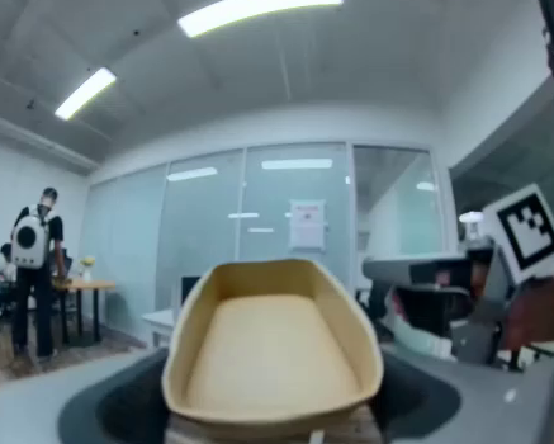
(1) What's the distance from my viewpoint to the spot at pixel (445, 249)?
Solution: The depth is 149.5 centimeters.
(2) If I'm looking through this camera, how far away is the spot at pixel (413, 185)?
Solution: Close to 175.3 centimeters.
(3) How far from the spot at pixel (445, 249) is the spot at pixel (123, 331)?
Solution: Just about 393.2 centimeters.
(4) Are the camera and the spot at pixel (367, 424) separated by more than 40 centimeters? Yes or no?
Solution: Yes.
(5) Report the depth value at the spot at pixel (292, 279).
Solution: Somewhere near 15.5 centimeters.
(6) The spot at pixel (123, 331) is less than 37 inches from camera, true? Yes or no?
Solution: No.
